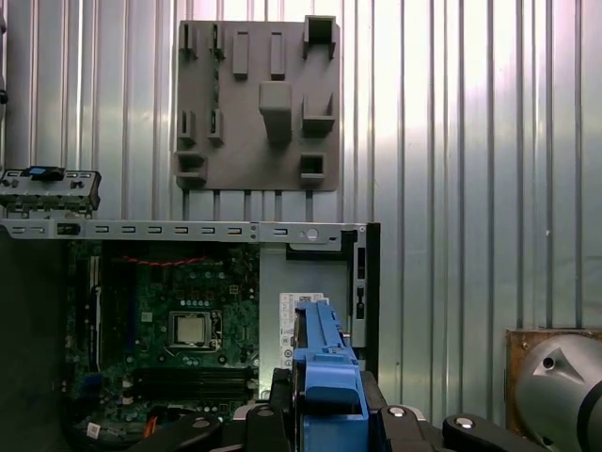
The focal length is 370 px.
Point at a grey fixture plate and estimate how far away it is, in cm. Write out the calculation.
Position in the image: (280, 56)
Opposite edges: (256, 189), (257, 22)
Span in pixels = sqrt((257 - 256)**2 + (189 - 22)**2) = 167 px
True span ~ 21.4 cm
Distance = focal length * true span / span in pixels = 370 * 21.4 / 167 = 47.4 cm
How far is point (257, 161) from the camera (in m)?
0.474
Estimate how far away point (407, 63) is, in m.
0.487
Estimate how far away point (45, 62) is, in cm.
47.6
